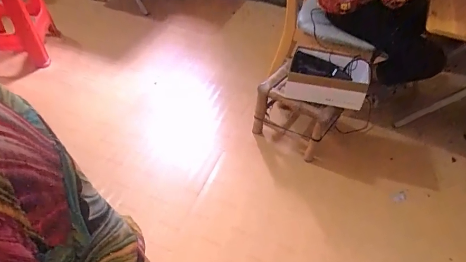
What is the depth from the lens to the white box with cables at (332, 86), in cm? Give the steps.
Edges: (287, 73), (368, 89)
True size across the view: about 32.0 cm
Apparent size = sqrt((368 - 287)^2 + (89 - 73)^2) = 83 px
Focal length: about 330 px
Distance = focal length * true size / apparent size = 330 * 32.0 / 83 = 127.2 cm
